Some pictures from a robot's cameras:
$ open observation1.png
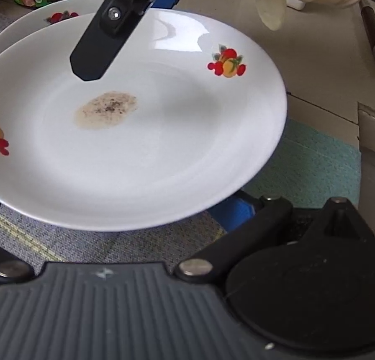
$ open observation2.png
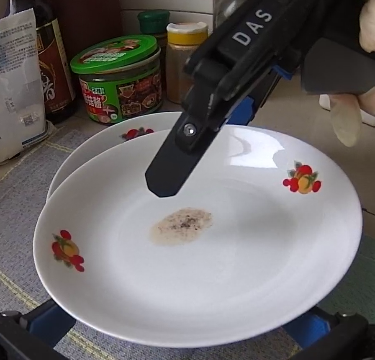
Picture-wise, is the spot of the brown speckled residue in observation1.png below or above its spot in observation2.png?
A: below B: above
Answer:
B
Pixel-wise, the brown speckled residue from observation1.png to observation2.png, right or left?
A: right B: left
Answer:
A
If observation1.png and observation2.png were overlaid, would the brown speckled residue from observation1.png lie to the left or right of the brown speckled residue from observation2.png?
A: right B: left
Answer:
B
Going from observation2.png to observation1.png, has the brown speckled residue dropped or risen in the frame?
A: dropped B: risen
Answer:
B
